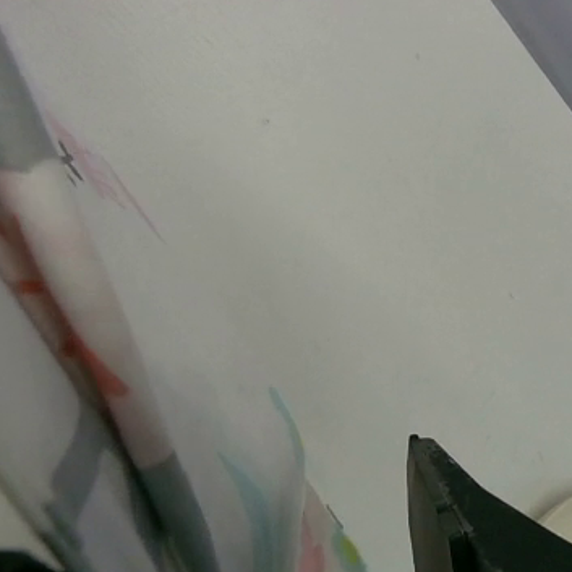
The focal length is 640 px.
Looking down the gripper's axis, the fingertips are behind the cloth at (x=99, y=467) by 8 cm.
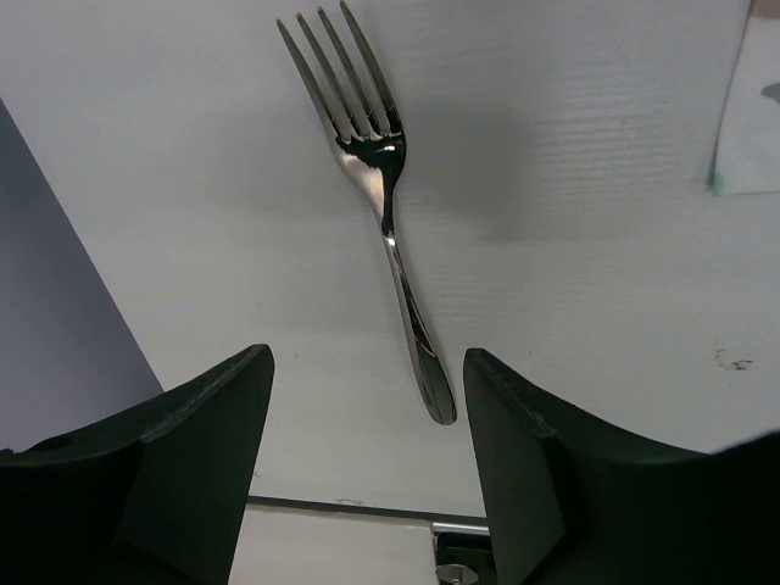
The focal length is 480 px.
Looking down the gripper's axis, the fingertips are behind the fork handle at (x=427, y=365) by 4 cm.
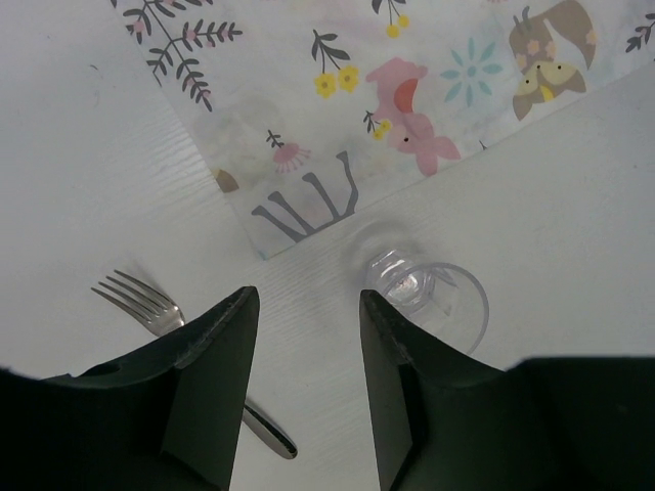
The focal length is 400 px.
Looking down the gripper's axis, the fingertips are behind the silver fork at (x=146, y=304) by 6 cm.
